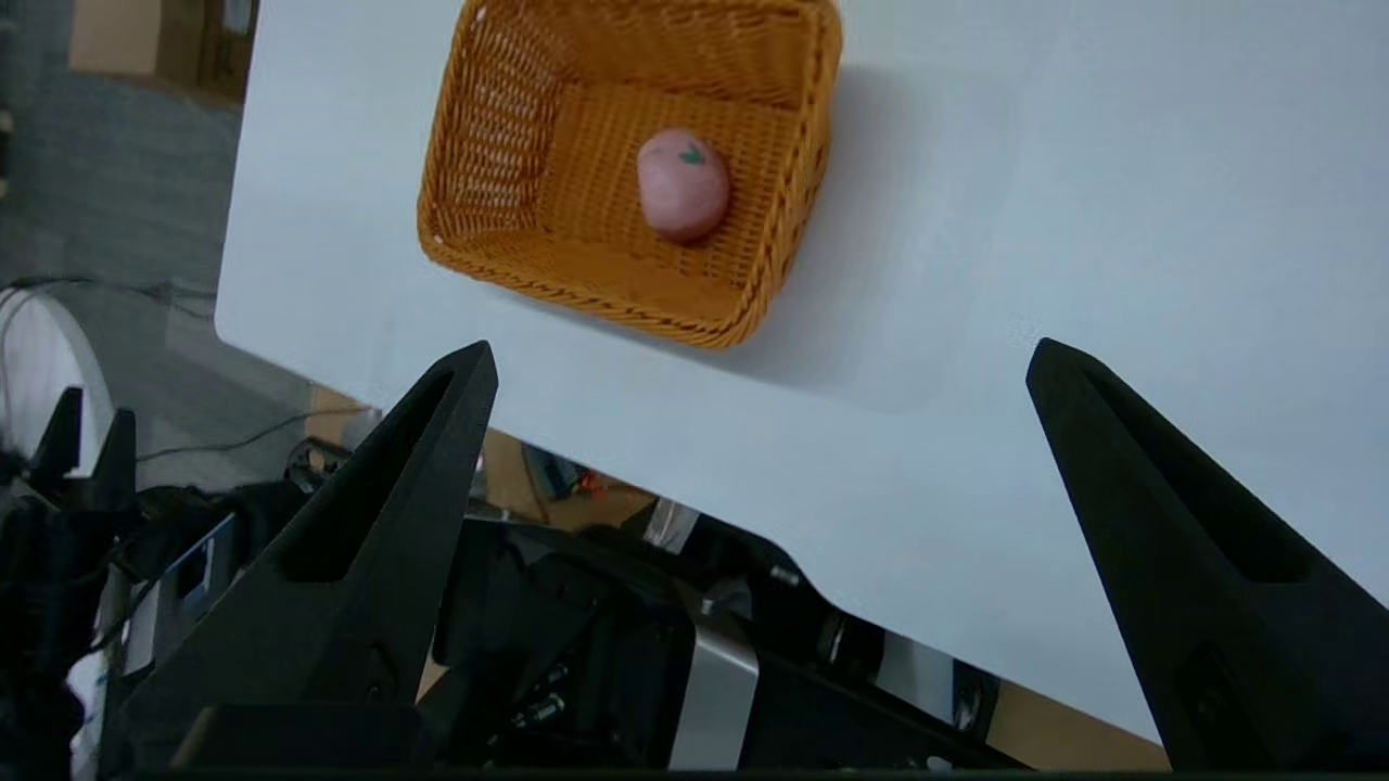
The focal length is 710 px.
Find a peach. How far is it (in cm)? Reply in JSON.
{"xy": [680, 186], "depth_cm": 39.9}
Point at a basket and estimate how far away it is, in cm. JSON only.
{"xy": [521, 141], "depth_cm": 46.8}
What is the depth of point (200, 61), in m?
1.092
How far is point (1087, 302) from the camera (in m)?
0.357
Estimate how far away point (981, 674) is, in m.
0.413
